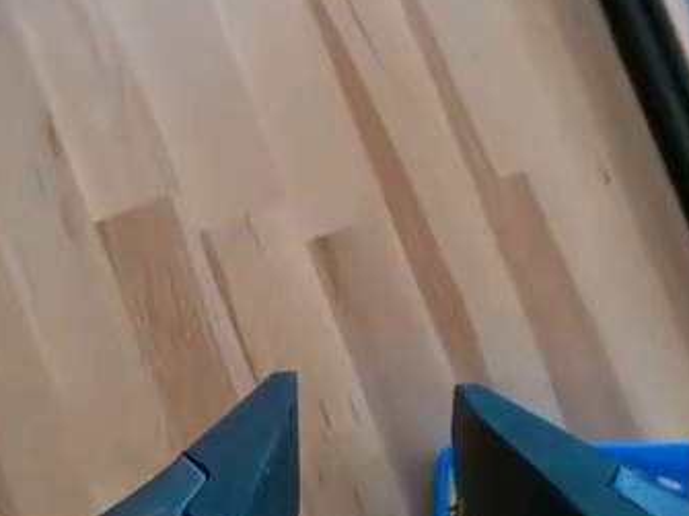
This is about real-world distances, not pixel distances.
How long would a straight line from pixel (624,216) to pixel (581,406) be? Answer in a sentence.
The distance of pixel (624,216) from pixel (581,406) is about 97mm.
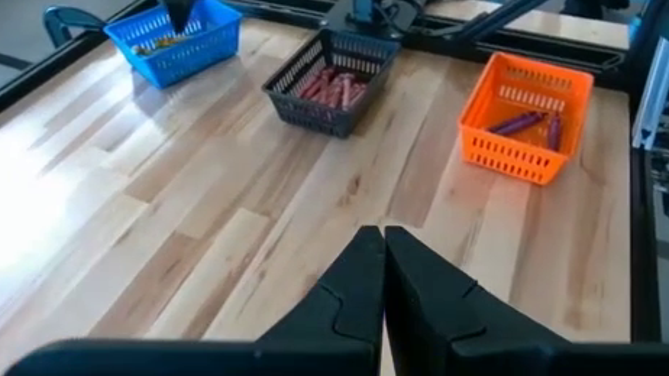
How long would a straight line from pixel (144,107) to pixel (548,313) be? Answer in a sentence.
The distance of pixel (144,107) from pixel (548,313) is about 507mm.
